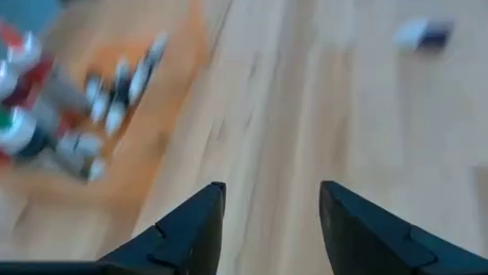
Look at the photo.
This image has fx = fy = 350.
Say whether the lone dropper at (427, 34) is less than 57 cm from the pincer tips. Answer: yes
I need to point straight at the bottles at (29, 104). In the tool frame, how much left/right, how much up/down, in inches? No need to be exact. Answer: left by 9 in, then down by 1 in
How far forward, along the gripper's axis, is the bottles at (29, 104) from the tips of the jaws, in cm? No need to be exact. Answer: 22 cm
